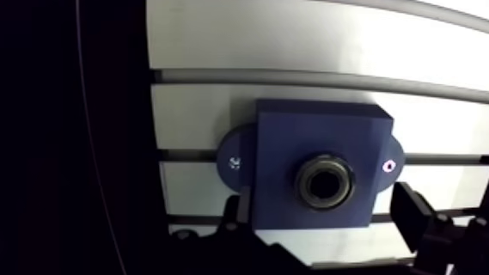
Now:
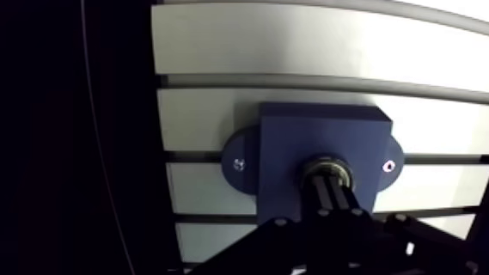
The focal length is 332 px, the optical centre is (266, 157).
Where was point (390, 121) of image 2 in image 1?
[391, 120]
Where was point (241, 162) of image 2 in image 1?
[237, 161]
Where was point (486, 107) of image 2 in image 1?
[487, 107]
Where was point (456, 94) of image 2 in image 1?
[457, 92]
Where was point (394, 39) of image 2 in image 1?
[395, 35]
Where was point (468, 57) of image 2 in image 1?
[469, 55]
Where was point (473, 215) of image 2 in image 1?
[473, 217]
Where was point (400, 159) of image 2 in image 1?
[400, 159]
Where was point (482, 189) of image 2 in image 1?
[482, 190]
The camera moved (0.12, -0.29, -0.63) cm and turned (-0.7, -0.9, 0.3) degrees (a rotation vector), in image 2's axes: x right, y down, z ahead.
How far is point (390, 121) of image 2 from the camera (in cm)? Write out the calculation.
Match in image 1: (391, 120)
Lens distortion: too large to triangulate
Estimated depth ≈ 17.6 cm
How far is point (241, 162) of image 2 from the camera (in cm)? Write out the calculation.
Match in image 1: (237, 161)
Lens distortion: small
Without the rotation = (237, 161) rotated by (0.7, 0.9, -0.3) degrees = (242, 157)
Disparity in y = 157 - 162 = -5 px, too small to triangulate
Estimated depth ≈ 19.9 cm
